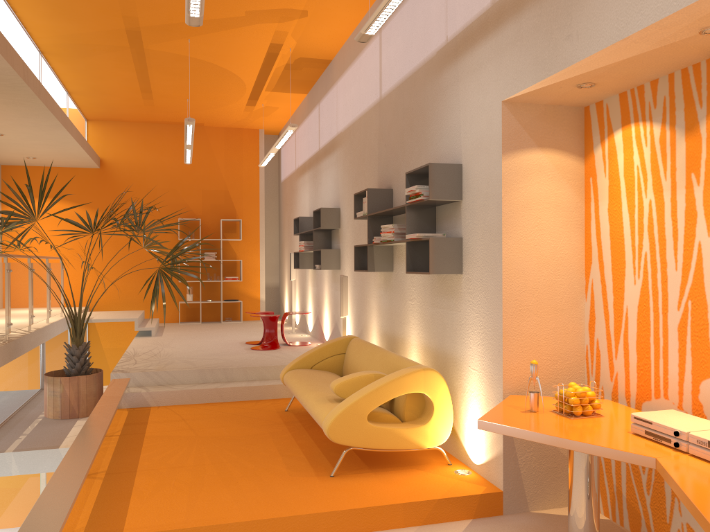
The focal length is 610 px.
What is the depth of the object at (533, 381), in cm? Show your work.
Opposite edges: (534, 360), (533, 412)
Physical size ≈ 28.8 cm
Size in pixels = √((534 − 533)² + (412 − 360)²) = 52 px
Depth = focal length × physical size / size in pixels = 610 × 28.8 / 52 = 337.8 cm
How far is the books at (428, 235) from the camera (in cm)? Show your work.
Opposite edges: (405, 236), (445, 235)
Physical size ≈ 29.7 cm
Size in pixels = √((445 − 405)² + (236 − 235)²) = 40 px
Depth = focal length × physical size / size in pixels = 610 × 29.7 / 40 = 452.9 cm
